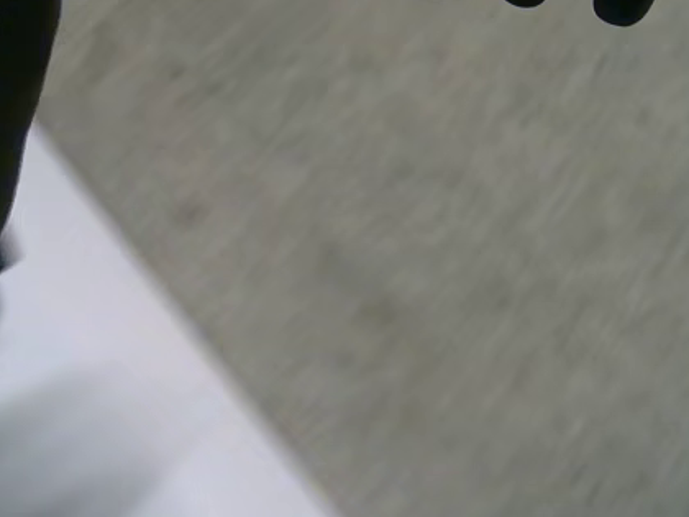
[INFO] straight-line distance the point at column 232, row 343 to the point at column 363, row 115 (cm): 25
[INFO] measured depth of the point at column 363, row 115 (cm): 58
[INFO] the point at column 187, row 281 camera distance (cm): 63
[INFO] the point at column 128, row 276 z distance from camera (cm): 60
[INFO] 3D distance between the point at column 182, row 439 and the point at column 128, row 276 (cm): 17
